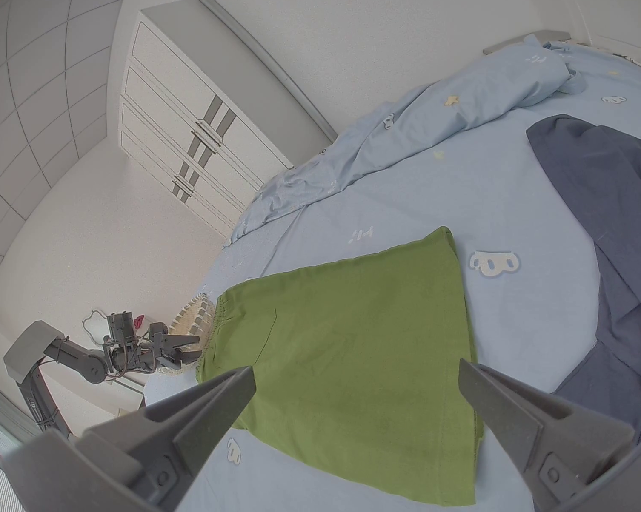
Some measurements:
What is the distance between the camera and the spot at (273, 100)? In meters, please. 1.284
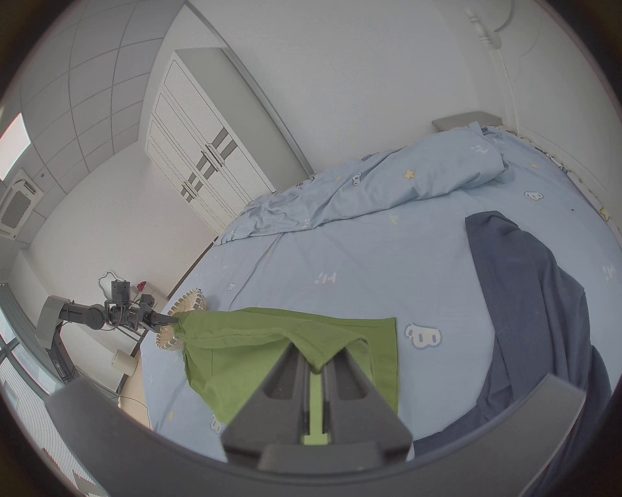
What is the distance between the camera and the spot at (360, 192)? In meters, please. 0.489
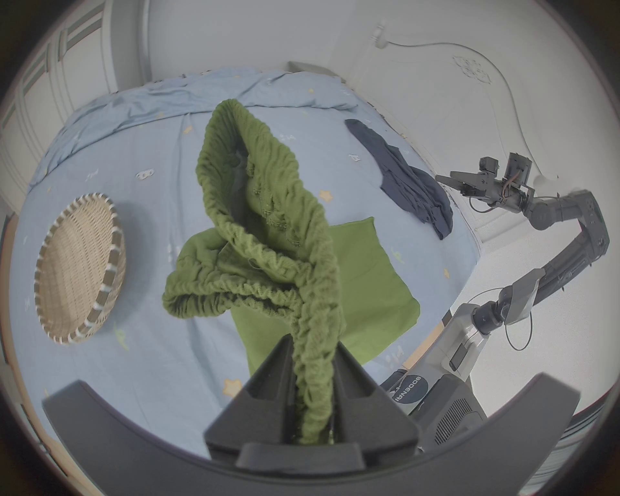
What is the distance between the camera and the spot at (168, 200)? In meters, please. 0.275
